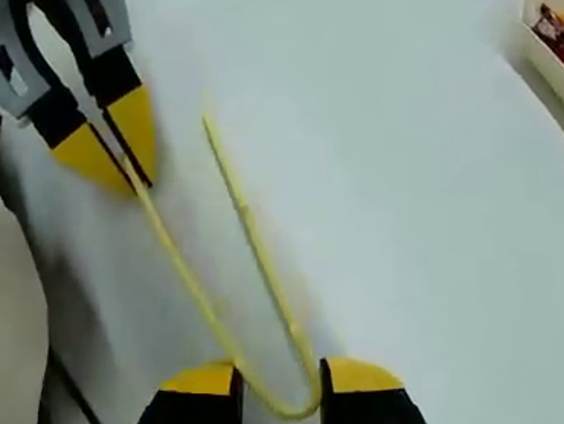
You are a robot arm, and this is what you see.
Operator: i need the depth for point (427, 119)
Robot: around 6.2 inches
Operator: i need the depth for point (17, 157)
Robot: around 7.3 inches
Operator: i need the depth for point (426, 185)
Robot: around 5.7 inches
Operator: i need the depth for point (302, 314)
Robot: around 5.2 inches
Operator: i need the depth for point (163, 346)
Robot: around 5.2 inches
